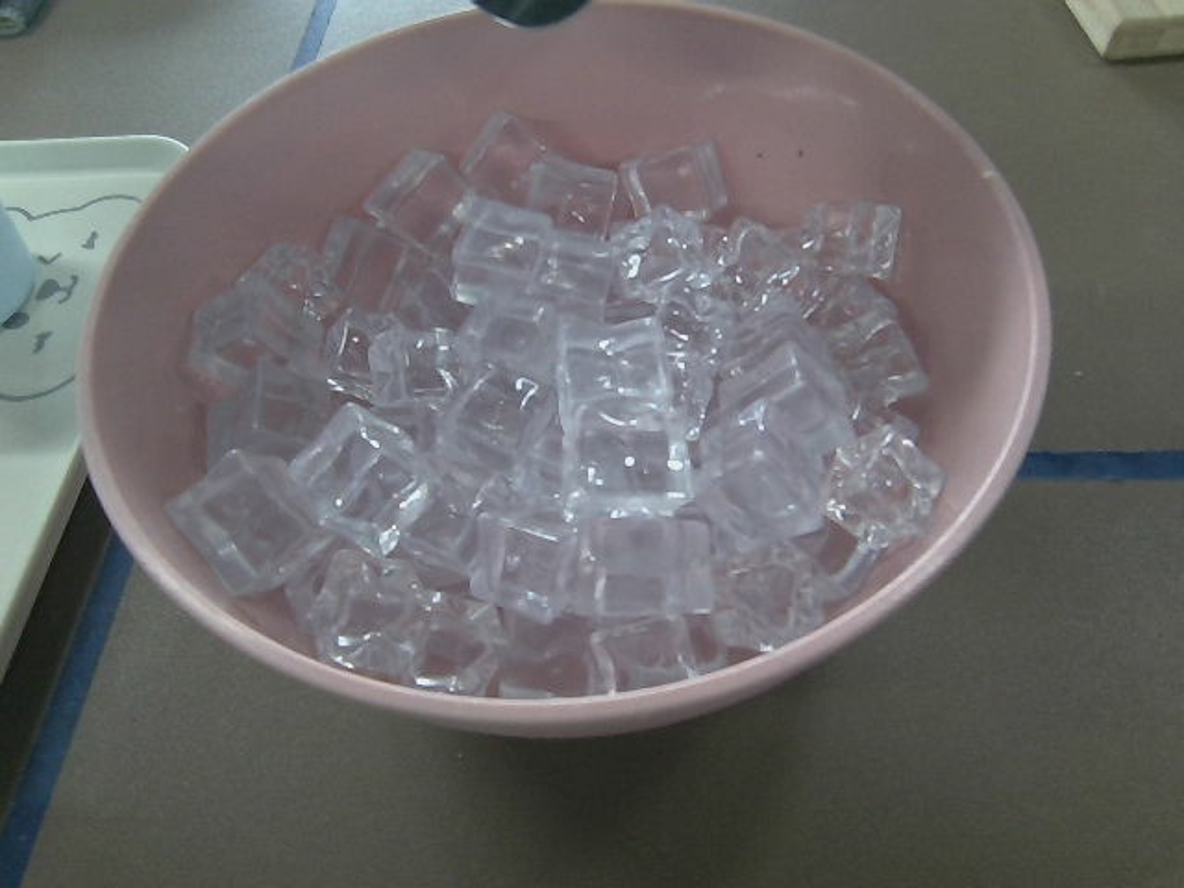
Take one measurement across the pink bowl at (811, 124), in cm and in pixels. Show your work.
Real size ~ 19.3 cm
Opposite edges: (82, 411), (1048, 331)
Size in the image = sqrt((1048 - 82)**2 + (411 - 331)**2) = 969 px
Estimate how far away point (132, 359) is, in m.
0.190
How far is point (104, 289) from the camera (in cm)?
19.1
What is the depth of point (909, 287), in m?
0.218
